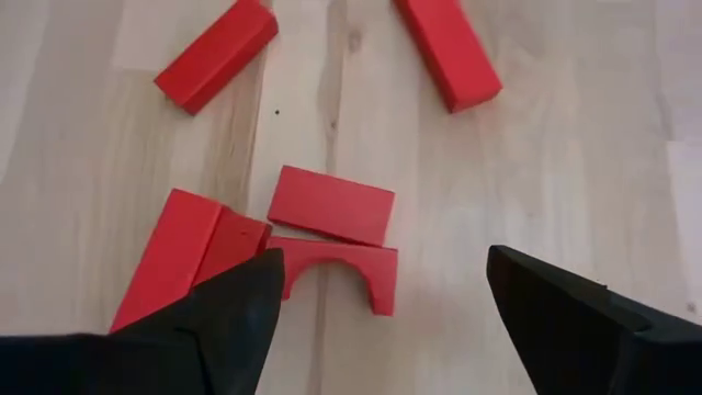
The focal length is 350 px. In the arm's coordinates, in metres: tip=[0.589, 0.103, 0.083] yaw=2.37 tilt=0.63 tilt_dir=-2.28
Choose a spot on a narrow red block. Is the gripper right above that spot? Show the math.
Narrow red block: at (374, 261)
Spot straight below the gripper: (381, 271)
Error right in the picture: about -0.003 m
Error up in the picture: about 0.004 m
Picture right, in the arm's axes = (cos(yaw), sin(yaw)) = (cos(2.37), sin(2.37)) = (-0.717, 0.697)
Picture up, in the arm's axes = (-sin(yaw), cos(yaw)) = (-0.697, -0.717)
Move = error right * picture right + error up * picture up = -0.003 * (-0.717, 0.697) + 0.004 * (-0.697, -0.717) = (-0.001, -0.005) m
New position = tip + move = (0.589, 0.103) + (-0.001, -0.005) = (0.588, 0.098) m
Distance to move = sqrt((-0.001)^2 + (-0.005)^2) = 0.005 m
Lined up (within 0.02 m)? 0.005 < 0.02, so yes
